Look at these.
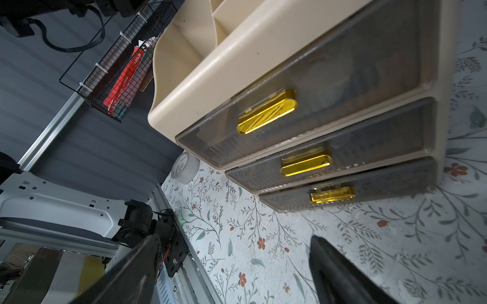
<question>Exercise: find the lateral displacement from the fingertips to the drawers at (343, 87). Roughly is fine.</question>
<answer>7cm right</answer>
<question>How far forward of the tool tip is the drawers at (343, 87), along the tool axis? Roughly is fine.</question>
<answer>5cm</answer>
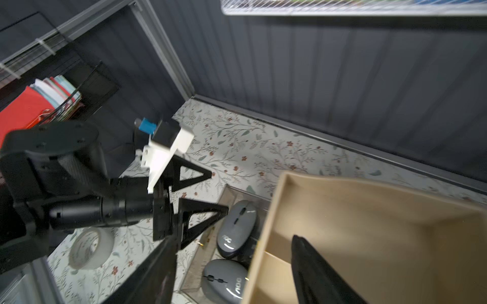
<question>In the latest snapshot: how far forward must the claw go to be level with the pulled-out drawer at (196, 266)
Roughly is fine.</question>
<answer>12cm</answer>
